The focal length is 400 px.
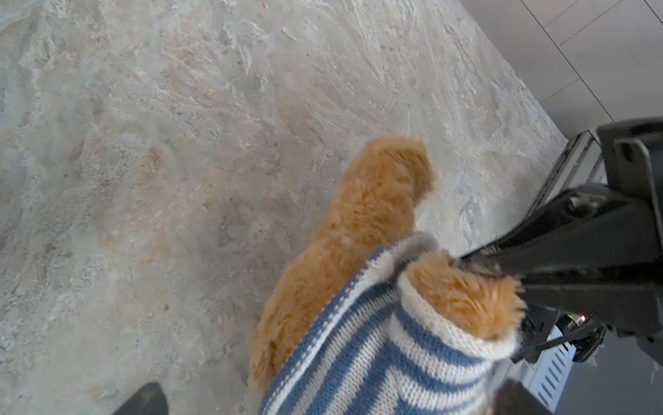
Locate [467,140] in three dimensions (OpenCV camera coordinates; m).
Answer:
(0.187, -0.087, 0.548)

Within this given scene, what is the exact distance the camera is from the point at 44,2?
13.64 inches

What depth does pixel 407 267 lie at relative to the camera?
19.0 centimetres

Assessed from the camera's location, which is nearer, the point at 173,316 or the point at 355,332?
the point at 355,332

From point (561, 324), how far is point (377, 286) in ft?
1.405

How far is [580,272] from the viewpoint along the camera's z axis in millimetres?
170

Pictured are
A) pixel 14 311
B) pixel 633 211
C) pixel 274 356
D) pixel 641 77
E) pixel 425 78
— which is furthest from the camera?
pixel 641 77

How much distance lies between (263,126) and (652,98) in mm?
605

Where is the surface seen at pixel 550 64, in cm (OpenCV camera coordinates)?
(37.5, -22.9, 67.0)

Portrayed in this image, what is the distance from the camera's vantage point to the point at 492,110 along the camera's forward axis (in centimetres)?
59.3

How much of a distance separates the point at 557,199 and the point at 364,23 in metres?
0.403

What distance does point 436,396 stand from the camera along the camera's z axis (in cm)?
17.3

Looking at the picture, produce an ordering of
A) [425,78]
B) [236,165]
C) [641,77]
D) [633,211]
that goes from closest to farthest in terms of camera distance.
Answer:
1. [633,211]
2. [236,165]
3. [425,78]
4. [641,77]

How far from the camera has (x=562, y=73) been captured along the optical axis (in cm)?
66.5

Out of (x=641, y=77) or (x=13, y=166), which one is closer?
(x=13, y=166)

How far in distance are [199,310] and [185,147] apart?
5.41 inches

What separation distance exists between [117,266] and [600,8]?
709 millimetres

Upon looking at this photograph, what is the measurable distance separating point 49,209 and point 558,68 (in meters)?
0.735

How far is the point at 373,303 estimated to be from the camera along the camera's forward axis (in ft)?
0.630

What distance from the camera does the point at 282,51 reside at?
449 millimetres

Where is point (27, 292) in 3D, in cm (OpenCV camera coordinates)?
(-21.7, 5.5, 28.9)

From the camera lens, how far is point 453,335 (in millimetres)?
167

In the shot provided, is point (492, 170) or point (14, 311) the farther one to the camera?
point (492, 170)
